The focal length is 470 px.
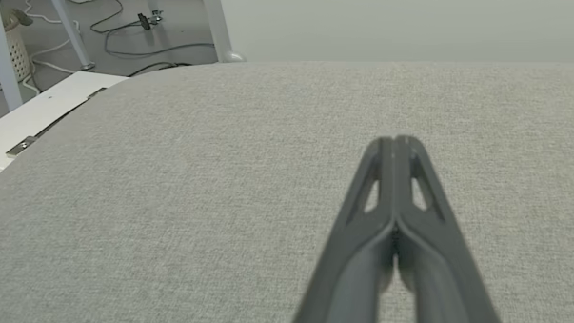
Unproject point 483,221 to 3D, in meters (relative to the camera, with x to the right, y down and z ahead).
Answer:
(0.116, 0.036, 0.263)

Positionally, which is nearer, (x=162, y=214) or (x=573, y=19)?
(x=162, y=214)

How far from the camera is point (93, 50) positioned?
61.48 inches

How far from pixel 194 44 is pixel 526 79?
1.240 meters

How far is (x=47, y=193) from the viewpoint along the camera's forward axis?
375 mm

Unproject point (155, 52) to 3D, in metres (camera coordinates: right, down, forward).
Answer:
(-0.387, -0.332, 1.472)

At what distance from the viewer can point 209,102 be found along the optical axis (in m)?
0.437

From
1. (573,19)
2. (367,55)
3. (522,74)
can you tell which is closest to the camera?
(522,74)

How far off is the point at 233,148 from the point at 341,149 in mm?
84

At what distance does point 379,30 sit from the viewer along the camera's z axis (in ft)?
2.226

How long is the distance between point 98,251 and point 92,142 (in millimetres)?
140

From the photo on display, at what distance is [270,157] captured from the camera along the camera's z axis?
13.72 inches

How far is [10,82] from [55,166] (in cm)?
86.7

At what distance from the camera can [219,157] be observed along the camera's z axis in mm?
361

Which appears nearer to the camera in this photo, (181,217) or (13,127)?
(181,217)

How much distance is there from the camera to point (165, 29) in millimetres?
1622

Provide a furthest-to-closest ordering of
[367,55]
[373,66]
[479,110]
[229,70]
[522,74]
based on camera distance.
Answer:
1. [367,55]
2. [229,70]
3. [373,66]
4. [522,74]
5. [479,110]

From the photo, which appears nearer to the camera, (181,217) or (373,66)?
(181,217)

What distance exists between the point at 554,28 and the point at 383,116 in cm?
40.3

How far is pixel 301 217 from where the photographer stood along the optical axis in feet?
0.973

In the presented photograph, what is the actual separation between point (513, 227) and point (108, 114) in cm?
36.8

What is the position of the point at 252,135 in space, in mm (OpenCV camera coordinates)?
(-25, -21, 376)

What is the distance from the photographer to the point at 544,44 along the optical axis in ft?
1.988
